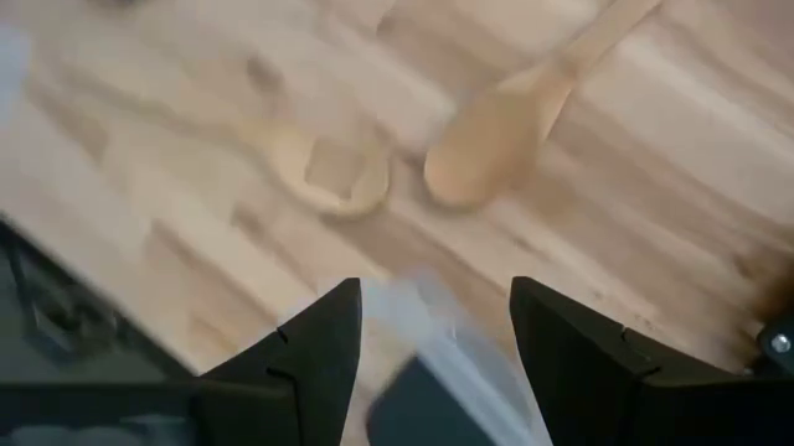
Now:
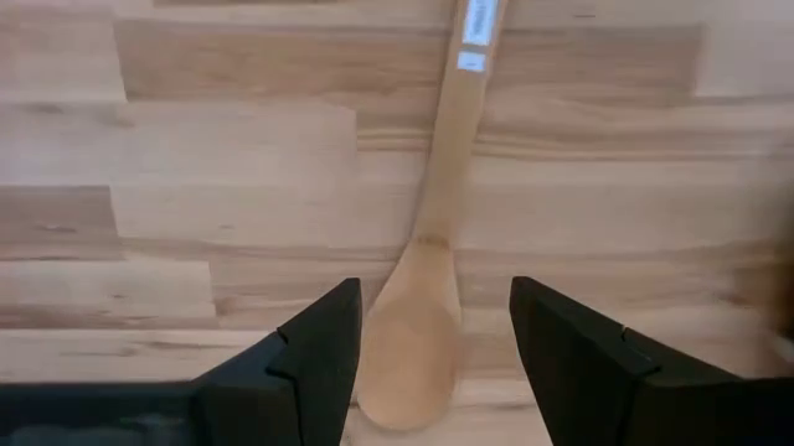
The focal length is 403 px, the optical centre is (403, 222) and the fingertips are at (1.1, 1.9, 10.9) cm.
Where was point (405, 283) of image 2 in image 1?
[527, 85]
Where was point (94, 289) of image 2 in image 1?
out of view
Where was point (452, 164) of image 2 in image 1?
[615, 26]
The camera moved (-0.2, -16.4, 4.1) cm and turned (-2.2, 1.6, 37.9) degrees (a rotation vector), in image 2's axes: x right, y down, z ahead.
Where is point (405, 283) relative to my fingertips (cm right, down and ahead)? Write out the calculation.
Same point in image 1: (527, 85)
Lens distortion: small
Corrected for the turn = (527, 85) rotated by (2.2, -1.6, -37.9) degrees = (401, 25)
Disparity in y = 25 - 283 = -258 px
Pixels from centre = 25 - 222 = -197 px
Depth = (focal length * move down - pixels from centre * move ahead) / disparity = (403 * (-16.4) - (-197) * 4.1) / (-258) = (-6609.2 - (-807.7)) / (-258) = -5801.5 / (-258) = 22.5 cm
Right of the camera = (x - centre x) * depth / focal length = (405 - 403) * 22.5 / 403 = 0.1 cm
Down from the camera = (y - centre y) * depth / focal length = (283 - 222) * 22.5 / 403 = 3.4 cm
Offset = (right, down, depth) - fingertips = (0.1, 3.4, 22.5) - (1.1, 1.9, 10.9) = (-1.0, 1.5, 11.6) cm
If I closed now, would that point be between the fingertips? no
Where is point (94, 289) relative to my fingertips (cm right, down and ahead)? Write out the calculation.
Same point in image 1: out of view, so can't triangulate
Estimated depth ~ 23.5 cm
Right of the camera ~ -18.3 cm
Down from the camera ~ 3.9 cm
Offset = (right, down, depth) - fingertips = (-18.3, 3.9, 23.5) - (1.1, 1.9, 10.9) = (-19.4, 2.0, 12.6) cm
If I closed now, would that point be between the fingertips? no
